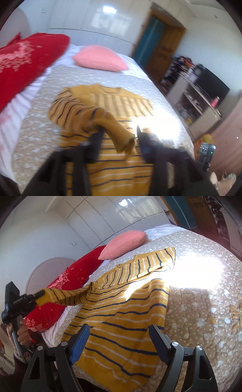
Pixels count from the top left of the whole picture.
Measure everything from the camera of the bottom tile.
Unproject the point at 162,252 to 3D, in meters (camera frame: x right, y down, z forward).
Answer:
(0.165, -0.179, 0.293)

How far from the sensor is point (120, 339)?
0.172 meters

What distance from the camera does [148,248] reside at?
454 mm

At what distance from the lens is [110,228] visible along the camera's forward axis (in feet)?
5.518

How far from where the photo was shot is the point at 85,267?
75.9 centimetres

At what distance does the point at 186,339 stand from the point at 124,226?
224.0cm

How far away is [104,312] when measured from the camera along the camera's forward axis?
27.5 cm

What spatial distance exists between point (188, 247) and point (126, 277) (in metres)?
0.293

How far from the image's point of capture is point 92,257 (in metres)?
0.887

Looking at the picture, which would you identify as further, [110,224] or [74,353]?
[110,224]

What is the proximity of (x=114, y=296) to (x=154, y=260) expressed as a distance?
0.187 metres

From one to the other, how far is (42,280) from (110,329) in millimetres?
1565

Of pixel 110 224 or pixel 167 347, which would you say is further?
pixel 110 224

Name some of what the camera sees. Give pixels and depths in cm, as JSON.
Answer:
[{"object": "pink ribbed cushion", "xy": [124, 242], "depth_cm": 56.1}, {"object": "red embroidered pillow", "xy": [72, 280], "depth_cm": 64.9}, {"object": "bed", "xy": [197, 316], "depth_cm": 11.6}]

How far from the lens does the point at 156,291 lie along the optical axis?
0.184 meters

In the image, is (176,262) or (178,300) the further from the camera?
(176,262)

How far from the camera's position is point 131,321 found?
18.8cm

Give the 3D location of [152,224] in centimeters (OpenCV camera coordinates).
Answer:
(70.6, -160.0, 136.6)
